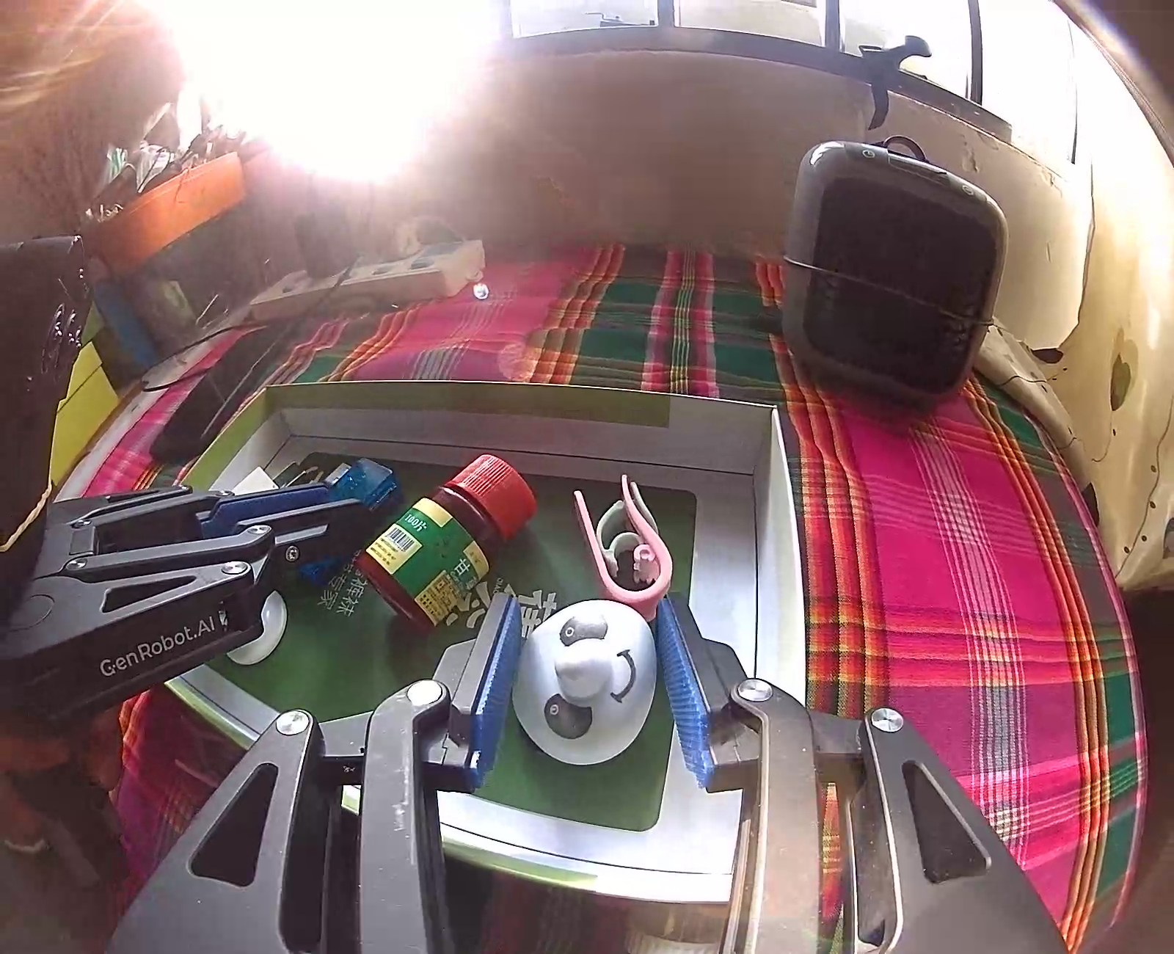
Planning a pinch grasp on the red-capped bottle at pixel (434, 555): how wide is it (cm)? Just the number.
3.0
Measure the straight-line distance from the red-capped bottle at pixel (434, 555) to the plaid cloth at pixel (963, 601). Give it in cm. Just the number.
19.3
